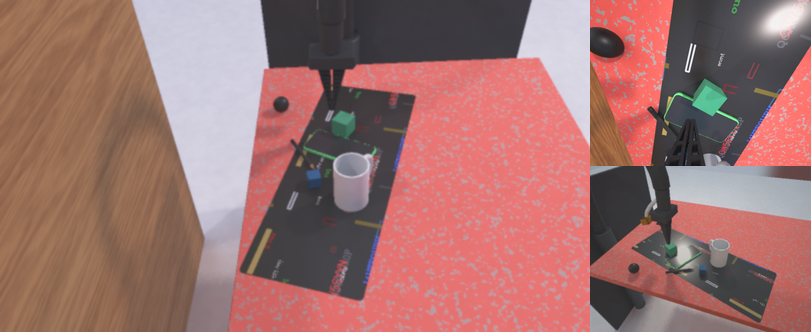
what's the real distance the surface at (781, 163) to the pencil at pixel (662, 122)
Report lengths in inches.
13.6
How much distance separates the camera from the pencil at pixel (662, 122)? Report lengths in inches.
7.0
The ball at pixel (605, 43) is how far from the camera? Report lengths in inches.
4.2
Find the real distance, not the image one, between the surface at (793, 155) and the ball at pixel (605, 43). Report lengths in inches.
18.2
